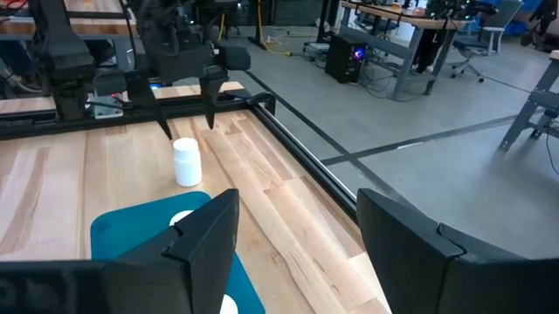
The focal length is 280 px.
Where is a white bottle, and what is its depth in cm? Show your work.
Pixel: (185, 145)
Opposite edges: (185, 137), (189, 185)
Span in the image = √((189 − 185)² + (185 − 137)²) = 48 px
Physical span ≈ 7.6 cm
Depth = focal length × physical span / span in the image = 280 × 7.6 / 48 = 44.3 cm
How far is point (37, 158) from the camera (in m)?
0.475
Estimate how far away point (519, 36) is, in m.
4.881
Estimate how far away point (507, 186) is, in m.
2.085
